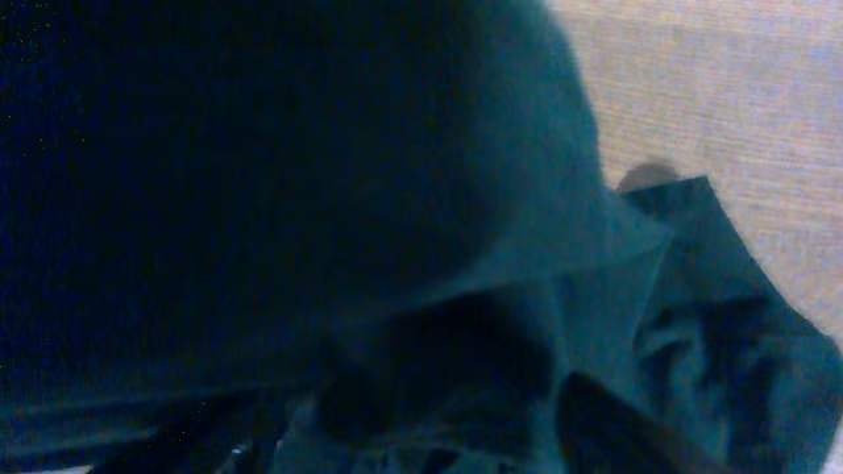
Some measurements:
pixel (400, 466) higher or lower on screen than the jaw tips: lower
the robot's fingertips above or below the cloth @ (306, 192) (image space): below
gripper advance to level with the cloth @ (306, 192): 12.2 centimetres
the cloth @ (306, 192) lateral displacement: left 5.4 centimetres
